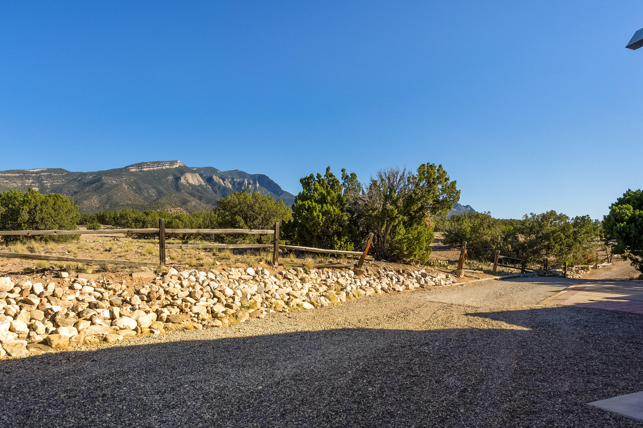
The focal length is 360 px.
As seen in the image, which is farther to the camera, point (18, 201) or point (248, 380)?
point (18, 201)

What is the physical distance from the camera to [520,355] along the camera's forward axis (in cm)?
485

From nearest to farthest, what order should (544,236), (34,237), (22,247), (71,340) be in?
(71,340), (22,247), (34,237), (544,236)

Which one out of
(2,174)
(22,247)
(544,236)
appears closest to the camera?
(22,247)

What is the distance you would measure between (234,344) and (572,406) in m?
4.09

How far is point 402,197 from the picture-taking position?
46.9 feet

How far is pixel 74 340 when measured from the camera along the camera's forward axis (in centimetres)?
514

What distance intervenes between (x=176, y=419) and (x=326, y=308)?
5.76 meters

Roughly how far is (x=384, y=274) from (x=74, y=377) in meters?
9.30

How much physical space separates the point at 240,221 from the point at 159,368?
43.0ft

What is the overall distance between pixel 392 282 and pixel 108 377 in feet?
29.5

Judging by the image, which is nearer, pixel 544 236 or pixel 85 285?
pixel 85 285

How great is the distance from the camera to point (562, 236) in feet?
67.2

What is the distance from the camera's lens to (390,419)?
3.06m

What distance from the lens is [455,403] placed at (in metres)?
3.37

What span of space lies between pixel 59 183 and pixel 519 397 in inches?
3011

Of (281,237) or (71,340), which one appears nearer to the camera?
(71,340)

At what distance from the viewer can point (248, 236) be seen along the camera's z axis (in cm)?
1559

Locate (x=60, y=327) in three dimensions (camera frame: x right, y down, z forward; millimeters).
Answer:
(-4131, 1799, 5189)

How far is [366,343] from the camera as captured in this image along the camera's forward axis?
541 cm

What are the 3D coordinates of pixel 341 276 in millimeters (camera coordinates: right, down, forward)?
(551, 1878, 10594)

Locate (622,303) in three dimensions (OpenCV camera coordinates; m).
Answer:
(6.48, 1.99, 8.45)

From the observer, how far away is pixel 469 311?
7959 millimetres
